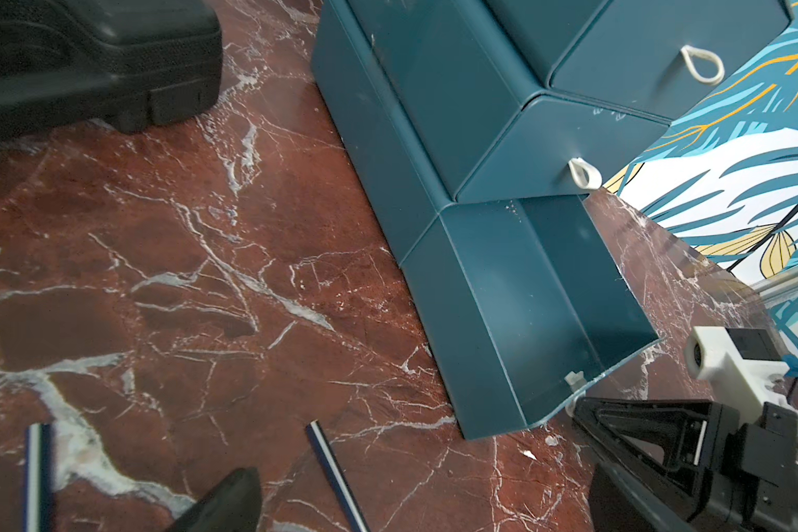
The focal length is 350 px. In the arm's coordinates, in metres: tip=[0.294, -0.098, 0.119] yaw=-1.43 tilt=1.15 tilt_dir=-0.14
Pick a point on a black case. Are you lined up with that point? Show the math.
Black case: pixel (53, 49)
Spot straight below the gripper: (309, 507)
Error right in the picture: about -0.173 m
Error up in the picture: about 0.179 m
Picture right, in the arm's axes = (cos(yaw), sin(yaw)) = (cos(-1.43), sin(-1.43)) = (0.140, -0.990)
Picture up, in the arm's axes = (-sin(yaw), cos(yaw)) = (0.990, 0.140)
Move = error right * picture right + error up * picture up = -0.173 * (0.140, -0.990) + 0.179 * (0.990, 0.140) = (0.153, 0.196) m
New position = tip + move = (0.294, -0.098) + (0.153, 0.196) = (0.447, 0.098) m
Length of the move = sqrt(0.153^2 + 0.196^2) = 0.249 m
Lined up (within 0.02 m)? 0.249 >= 0.02, so no
